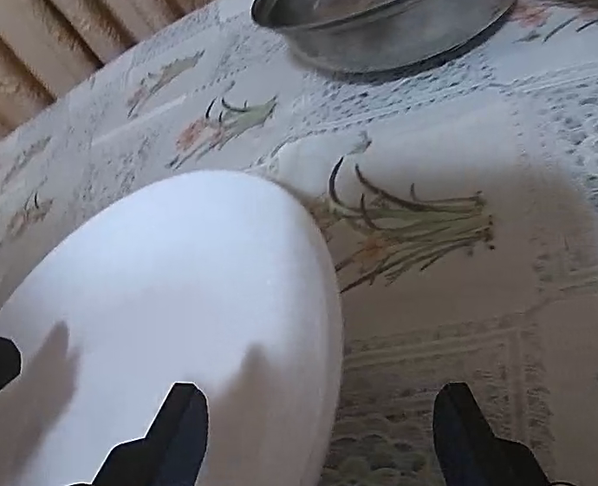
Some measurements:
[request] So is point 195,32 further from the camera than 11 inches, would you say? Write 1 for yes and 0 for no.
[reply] 1
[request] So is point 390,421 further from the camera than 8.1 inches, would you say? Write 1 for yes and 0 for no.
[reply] 0
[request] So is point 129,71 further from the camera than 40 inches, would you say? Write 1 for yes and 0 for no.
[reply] 0
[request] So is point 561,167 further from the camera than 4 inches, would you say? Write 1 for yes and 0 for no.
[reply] 1
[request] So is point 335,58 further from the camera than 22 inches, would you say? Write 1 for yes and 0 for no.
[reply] 0
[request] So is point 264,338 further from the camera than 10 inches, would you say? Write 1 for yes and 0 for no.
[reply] 0
